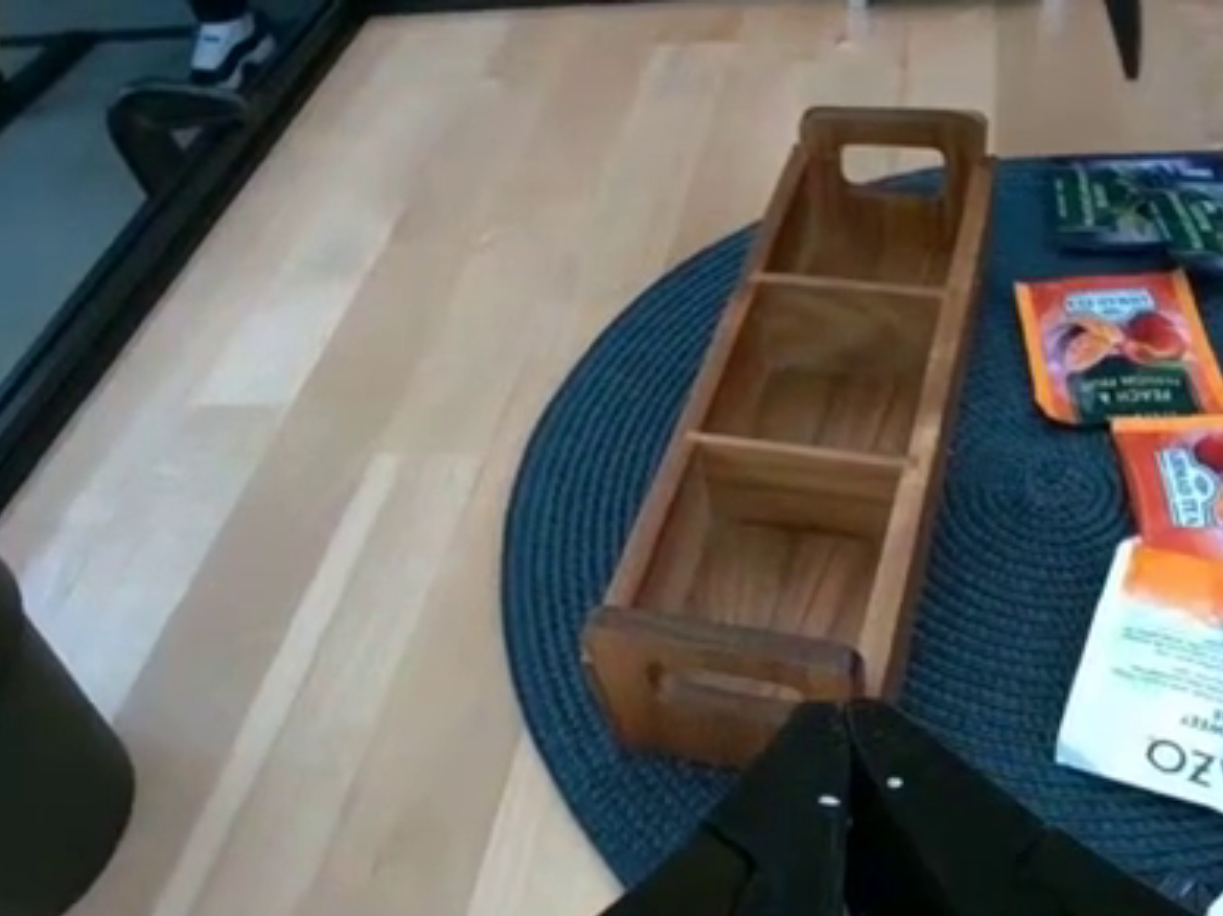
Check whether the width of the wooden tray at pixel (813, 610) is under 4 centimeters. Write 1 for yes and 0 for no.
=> 0
